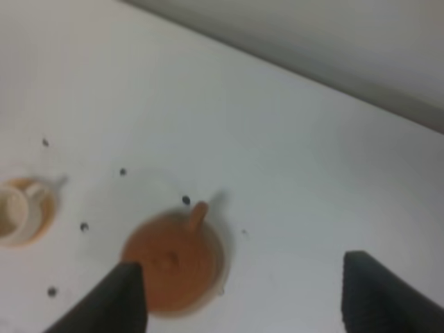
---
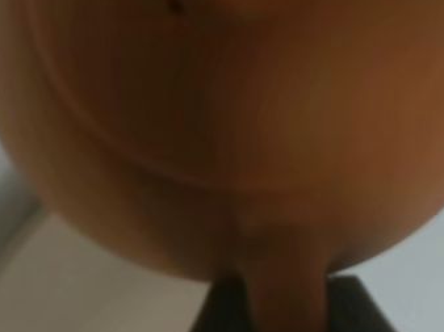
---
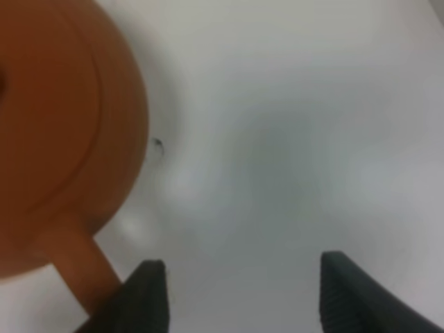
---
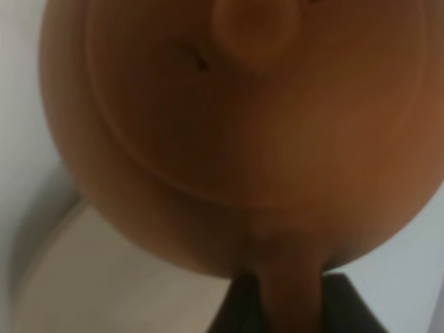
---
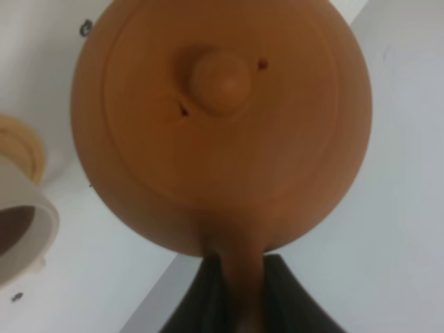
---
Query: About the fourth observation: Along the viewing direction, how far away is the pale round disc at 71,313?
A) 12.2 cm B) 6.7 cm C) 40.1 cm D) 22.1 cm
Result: D
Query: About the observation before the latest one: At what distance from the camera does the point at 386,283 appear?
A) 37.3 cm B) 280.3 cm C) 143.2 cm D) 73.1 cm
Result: A
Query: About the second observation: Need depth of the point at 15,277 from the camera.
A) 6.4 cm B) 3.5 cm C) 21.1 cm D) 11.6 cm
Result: C
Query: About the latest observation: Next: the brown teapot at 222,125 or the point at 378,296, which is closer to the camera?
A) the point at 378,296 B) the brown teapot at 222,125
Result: B
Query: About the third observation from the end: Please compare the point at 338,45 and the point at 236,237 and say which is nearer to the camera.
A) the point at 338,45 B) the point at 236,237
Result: B
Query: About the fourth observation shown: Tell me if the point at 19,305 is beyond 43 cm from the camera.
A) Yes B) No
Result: B
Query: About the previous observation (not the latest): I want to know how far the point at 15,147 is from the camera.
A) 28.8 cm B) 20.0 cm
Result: B
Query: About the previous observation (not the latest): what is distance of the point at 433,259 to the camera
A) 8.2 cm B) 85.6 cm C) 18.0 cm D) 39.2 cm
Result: D
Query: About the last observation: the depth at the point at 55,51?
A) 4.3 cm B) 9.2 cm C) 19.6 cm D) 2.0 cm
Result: C
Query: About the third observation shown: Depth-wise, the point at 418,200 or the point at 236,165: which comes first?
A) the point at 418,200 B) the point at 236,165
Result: B
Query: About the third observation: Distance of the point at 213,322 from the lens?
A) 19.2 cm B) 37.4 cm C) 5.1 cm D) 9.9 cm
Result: A
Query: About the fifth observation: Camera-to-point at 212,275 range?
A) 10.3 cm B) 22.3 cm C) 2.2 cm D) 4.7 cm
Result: A
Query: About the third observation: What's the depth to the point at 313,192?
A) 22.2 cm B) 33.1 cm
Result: A
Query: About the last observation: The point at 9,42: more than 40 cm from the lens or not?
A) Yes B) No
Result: B
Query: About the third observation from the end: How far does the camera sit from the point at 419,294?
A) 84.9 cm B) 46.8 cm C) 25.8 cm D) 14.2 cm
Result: C
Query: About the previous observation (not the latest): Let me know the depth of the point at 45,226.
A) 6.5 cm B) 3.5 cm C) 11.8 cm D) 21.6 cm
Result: D
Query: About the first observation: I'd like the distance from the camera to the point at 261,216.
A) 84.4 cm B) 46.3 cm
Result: B
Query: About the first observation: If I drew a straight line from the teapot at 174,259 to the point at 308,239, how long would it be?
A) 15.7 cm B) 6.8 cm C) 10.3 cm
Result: A
